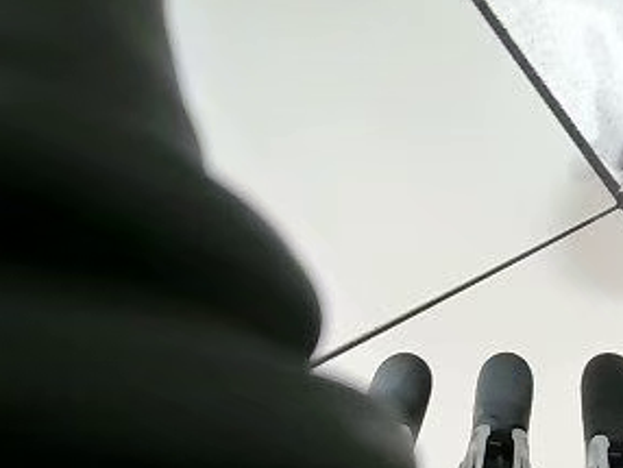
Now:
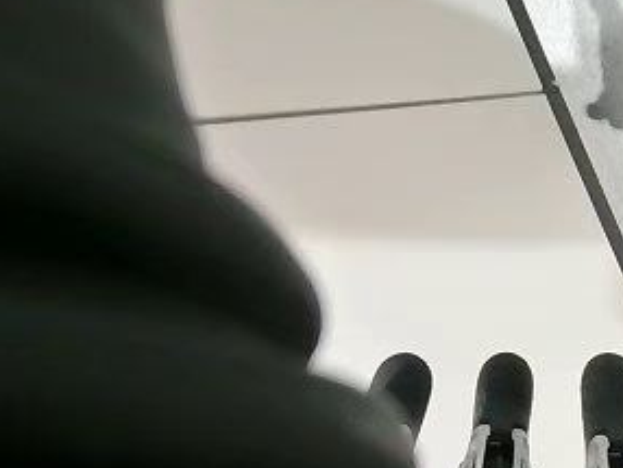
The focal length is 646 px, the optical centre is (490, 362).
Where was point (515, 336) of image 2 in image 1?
out of view
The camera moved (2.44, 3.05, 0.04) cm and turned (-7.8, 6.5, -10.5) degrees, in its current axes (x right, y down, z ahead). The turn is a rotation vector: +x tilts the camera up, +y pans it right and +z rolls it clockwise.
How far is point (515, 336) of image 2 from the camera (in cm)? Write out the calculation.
Same point in image 1: out of view, so can't triangulate
Depth by eye ≈ 37.7 cm
